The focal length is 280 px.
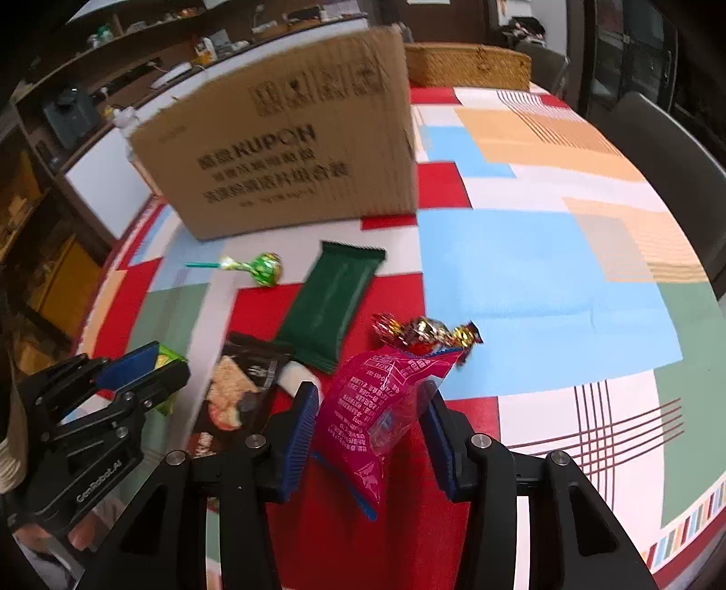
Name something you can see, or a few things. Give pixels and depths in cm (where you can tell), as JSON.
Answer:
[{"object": "patchwork cloth", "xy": [545, 272], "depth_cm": 17.4}, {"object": "wicker basket", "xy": [467, 63]}, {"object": "gold-foil candy", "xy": [422, 333], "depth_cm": 14.8}, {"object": "pink snack bag", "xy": [372, 409], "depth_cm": 9.9}]

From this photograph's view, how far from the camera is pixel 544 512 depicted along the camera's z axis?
51 mm

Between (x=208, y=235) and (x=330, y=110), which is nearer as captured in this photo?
(x=330, y=110)

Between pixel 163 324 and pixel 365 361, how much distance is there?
22.4 cm

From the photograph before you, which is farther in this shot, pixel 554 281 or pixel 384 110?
pixel 554 281

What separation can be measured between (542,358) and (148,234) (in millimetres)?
505

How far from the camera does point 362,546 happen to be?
11.2cm

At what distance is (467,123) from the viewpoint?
0.307 meters

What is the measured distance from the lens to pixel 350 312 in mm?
176

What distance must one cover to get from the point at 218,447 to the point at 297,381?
0.067m

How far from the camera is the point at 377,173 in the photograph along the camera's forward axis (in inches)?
7.23

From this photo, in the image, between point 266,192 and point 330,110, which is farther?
point 266,192

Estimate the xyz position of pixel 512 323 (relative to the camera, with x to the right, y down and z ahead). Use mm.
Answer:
(92, 7, 161)

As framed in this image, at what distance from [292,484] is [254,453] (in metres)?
0.015

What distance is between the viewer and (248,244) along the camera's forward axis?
244 millimetres

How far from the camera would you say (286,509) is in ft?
0.419

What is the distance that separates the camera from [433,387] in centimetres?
10.2

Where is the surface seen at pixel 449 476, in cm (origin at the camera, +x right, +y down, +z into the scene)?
(2.4, 4.7, 6.8)
